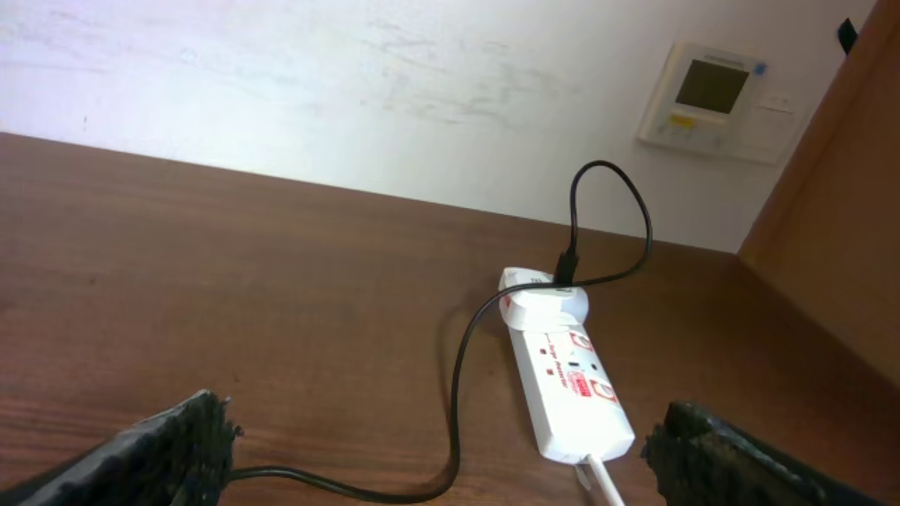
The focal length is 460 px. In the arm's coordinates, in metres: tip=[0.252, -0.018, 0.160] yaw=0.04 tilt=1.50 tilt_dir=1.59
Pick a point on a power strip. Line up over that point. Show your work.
Power strip: at (580, 422)
Where the gripper would land: below the picture
Error right in the picture ≈ 0.120 m
Error up in the picture ≈ 0.144 m
Picture right, in the arm's axes = (cos(yaw), sin(yaw)) = (cos(0.04), sin(0.04)) = (0.999, 0.040)
Picture up, in the arm's axes = (-sin(yaw), cos(yaw)) = (-0.040, 0.999)
Move = error right · picture right + error up · picture up = 0.120 · (0.999, 0.040) + 0.144 · (-0.040, 0.999) = (0.114, 0.149) m
New position = tip + move = (0.252, -0.018) + (0.114, 0.149) = (0.366, 0.131) m
Distance to move = √(0.114² + 0.149²) = 0.188 m
Lined up to begin with (within 0.02 m)? 0.188 ≥ 0.02, so no
